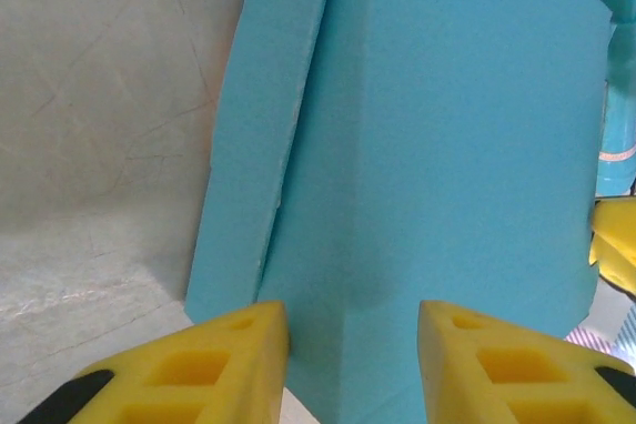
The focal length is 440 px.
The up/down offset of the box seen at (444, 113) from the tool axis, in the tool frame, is 0.034 metres up.
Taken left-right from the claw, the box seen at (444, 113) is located 0.023 metres to the right.
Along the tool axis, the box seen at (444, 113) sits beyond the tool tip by 0.035 metres.
